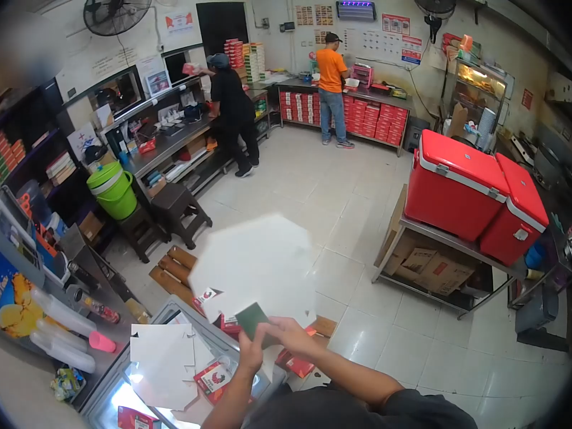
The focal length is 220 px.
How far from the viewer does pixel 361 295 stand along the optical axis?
1538 mm

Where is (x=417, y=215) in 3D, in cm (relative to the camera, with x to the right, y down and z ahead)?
(65.8, 0.9, 96.0)

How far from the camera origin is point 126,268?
5.781 feet

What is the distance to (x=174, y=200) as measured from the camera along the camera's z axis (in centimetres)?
164.9

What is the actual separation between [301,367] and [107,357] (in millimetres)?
876

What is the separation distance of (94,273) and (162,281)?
1.722 ft

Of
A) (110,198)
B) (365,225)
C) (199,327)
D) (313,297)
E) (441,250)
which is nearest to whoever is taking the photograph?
(313,297)

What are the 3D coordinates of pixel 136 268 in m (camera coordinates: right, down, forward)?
(-1.484, 0.551, 1.776)

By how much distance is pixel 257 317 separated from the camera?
439 millimetres

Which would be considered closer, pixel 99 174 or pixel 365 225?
pixel 99 174

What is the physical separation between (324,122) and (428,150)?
2.211 metres

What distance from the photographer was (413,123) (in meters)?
2.542

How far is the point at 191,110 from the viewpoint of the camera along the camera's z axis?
2231 mm

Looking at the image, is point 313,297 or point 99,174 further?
point 99,174

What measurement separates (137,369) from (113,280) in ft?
3.763

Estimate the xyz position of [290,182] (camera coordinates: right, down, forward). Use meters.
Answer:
(0.048, -0.344, 2.378)

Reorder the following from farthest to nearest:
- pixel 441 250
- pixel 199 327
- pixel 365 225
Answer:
pixel 365 225
pixel 441 250
pixel 199 327

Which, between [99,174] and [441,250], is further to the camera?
[99,174]

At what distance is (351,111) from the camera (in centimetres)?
263.3

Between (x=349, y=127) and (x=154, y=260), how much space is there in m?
2.895

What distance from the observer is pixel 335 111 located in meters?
2.567

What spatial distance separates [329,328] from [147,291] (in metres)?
1.639

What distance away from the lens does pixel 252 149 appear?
255.6cm
